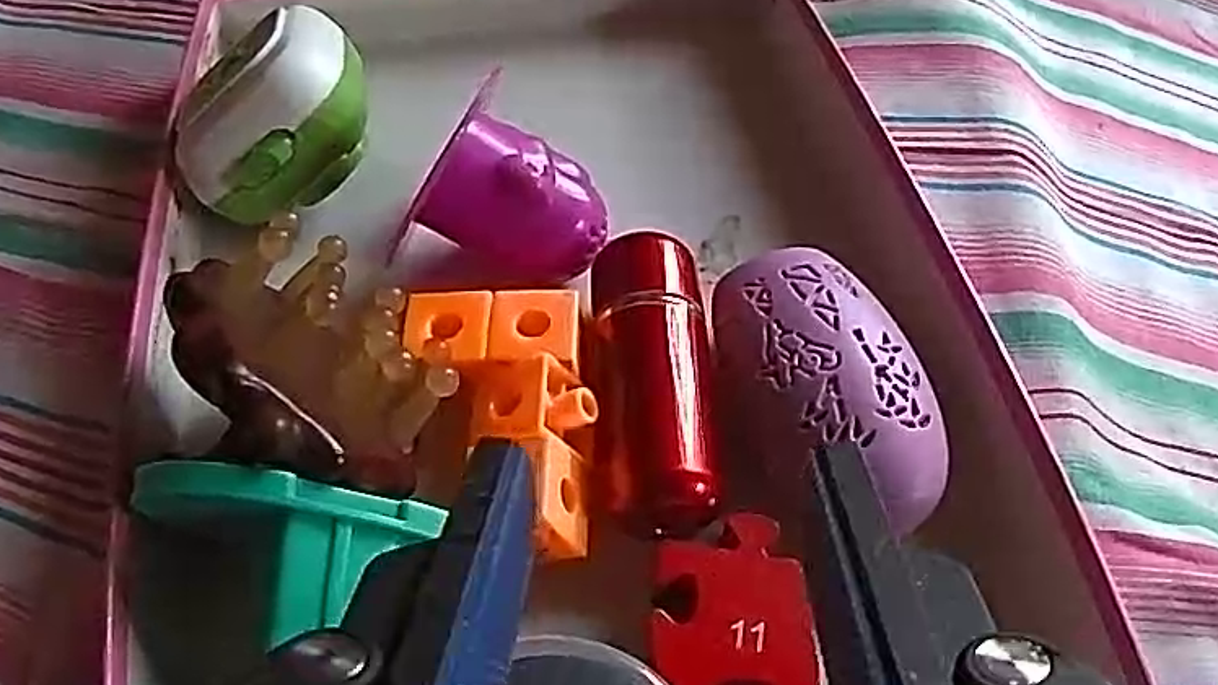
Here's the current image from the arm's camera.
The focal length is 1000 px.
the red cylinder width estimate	24 mm
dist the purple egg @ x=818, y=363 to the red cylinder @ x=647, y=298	41 mm
